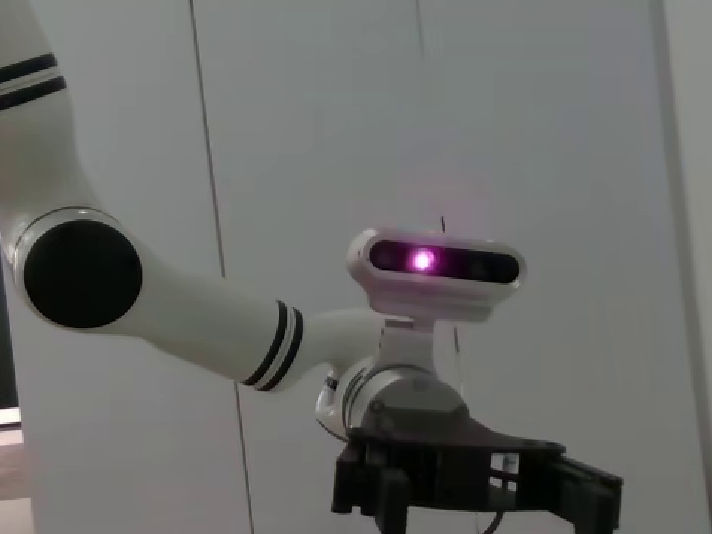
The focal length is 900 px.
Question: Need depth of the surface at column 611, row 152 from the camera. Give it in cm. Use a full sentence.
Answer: Measured from the camera, the surface at column 611, row 152 is 139.7 cm away.

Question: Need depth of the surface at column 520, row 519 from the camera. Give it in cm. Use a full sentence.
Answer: Measured from the camera, the surface at column 520, row 519 is 144.8 cm away.

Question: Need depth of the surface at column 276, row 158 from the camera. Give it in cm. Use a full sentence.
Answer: Measured from the camera, the surface at column 276, row 158 is 148.8 cm away.

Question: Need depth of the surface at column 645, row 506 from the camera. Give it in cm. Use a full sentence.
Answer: Measured from the camera, the surface at column 645, row 506 is 140.3 cm away.

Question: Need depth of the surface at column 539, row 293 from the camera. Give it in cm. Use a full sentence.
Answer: Measured from the camera, the surface at column 539, row 293 is 142.4 cm away.

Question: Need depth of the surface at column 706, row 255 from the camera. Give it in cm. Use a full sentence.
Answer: Measured from the camera, the surface at column 706, row 255 is 127.8 cm away.

